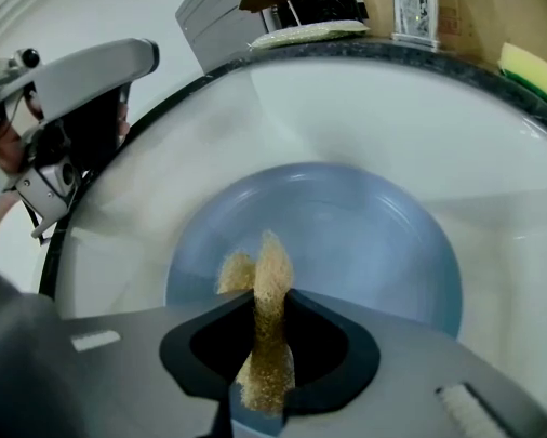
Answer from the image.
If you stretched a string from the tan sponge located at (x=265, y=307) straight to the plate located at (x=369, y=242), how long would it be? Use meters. 0.130 meters
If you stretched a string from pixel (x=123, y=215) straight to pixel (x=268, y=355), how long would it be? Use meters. 0.237 meters
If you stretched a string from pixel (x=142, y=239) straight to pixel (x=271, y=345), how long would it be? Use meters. 0.205 meters
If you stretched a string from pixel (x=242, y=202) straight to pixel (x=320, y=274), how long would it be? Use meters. 0.115 meters
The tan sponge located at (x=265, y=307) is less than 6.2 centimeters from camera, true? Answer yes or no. no
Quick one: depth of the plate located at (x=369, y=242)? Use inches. 6.3 inches
